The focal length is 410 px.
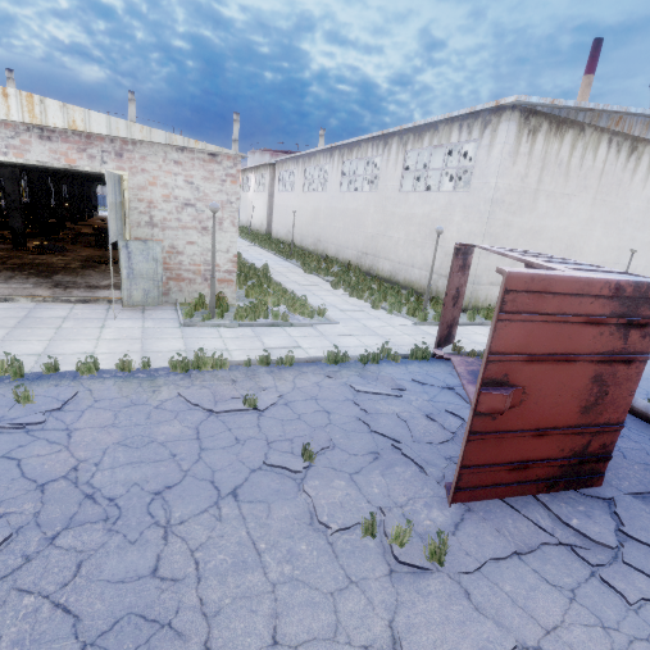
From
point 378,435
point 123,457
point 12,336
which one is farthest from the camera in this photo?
point 12,336

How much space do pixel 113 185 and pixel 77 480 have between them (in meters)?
8.79

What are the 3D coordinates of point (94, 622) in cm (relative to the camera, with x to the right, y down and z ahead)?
(-200, 258, 337)

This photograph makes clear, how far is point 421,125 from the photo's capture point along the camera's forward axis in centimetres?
2056

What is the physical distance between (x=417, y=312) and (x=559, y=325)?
35.2 ft

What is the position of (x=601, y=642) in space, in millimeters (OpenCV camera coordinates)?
(2599, 2993, 3727)

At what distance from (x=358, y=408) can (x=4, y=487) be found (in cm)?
552

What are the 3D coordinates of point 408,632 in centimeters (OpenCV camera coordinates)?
(75, 279, 357)

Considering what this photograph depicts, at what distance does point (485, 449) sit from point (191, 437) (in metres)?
4.29

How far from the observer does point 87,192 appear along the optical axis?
156ft

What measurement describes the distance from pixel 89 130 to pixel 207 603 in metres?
12.9

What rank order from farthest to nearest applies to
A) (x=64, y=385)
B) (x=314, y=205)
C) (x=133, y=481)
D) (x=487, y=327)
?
(x=314, y=205)
(x=487, y=327)
(x=64, y=385)
(x=133, y=481)

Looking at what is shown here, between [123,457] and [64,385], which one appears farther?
[64,385]

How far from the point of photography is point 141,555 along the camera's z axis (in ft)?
13.4

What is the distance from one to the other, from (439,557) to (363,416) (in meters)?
3.34

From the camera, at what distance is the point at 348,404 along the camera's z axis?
26.4 feet

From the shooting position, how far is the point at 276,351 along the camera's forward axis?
10.6m

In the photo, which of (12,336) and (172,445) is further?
(12,336)

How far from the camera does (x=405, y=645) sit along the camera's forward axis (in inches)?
135

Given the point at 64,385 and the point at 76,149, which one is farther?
the point at 76,149

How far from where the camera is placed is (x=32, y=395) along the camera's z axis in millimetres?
6659

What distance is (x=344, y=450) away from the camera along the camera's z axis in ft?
21.1

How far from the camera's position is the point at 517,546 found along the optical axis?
15.6 ft
